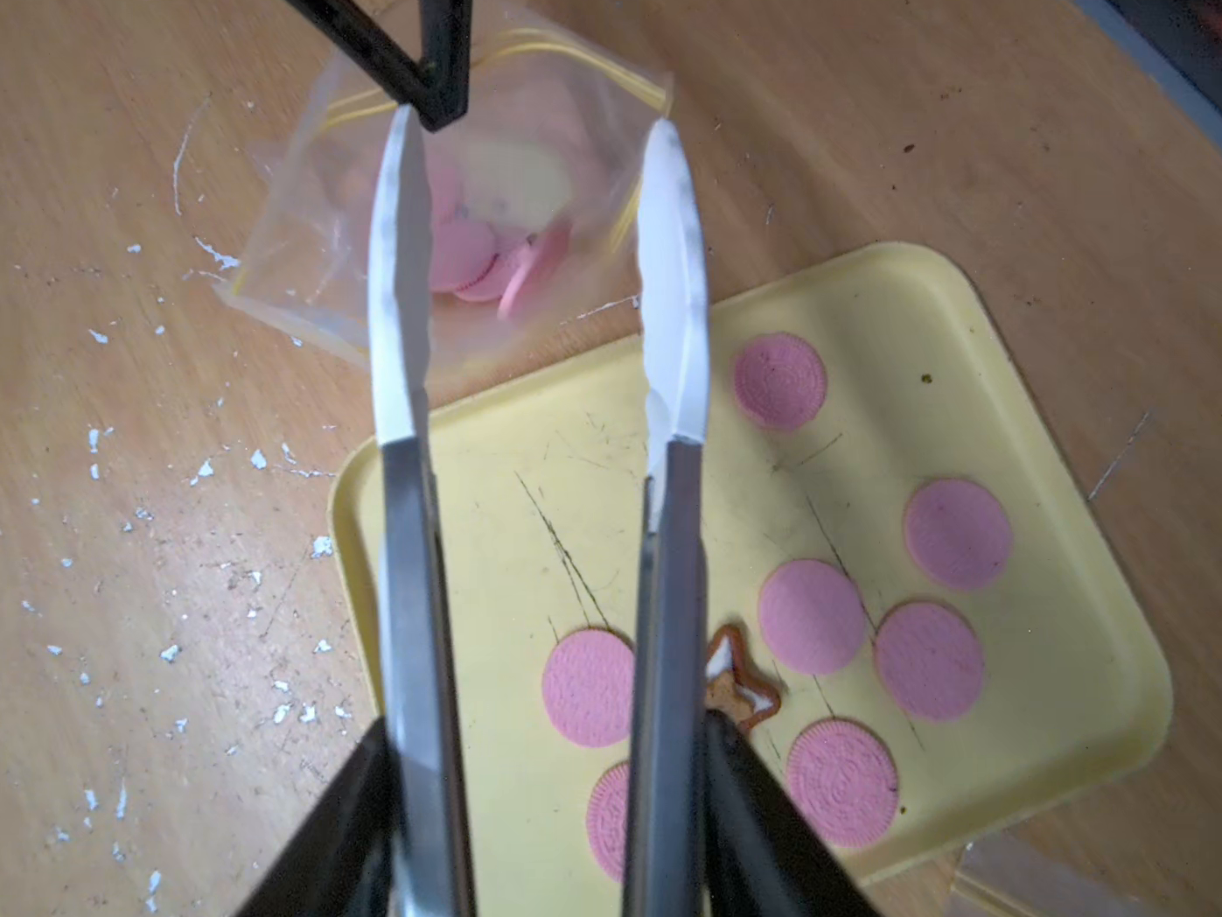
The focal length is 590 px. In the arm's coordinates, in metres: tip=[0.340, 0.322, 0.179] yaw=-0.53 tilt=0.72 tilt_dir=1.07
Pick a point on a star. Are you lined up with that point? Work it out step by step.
Star: pixel (739, 689)
Where the gripper would land, going straight down: (545, 637)
Error right in the image ≈ 0.078 m
Error up in the image ≈ -0.017 m
Image right, in the arm's axes = (cos(yaw), sin(yaw)) = (cos(-0.53), sin(-0.53)) = (0.863, -0.506)
Image up, in the arm's axes = (-sin(yaw), cos(yaw)) = (0.506, 0.863)
Move = error right · image right + error up · image up = 0.078 · (0.863, -0.506) + (-0.017) · (0.506, 0.863) = (0.059, -0.054) m
Goal = tip + move = (0.340, 0.322) + (0.059, -0.054) = (0.399, 0.268) m
Distance to move = √(0.059² + (-0.054)²) = 0.080 m
Lined up (within 0.02 m)? 0.080 ≥ 0.02, so no
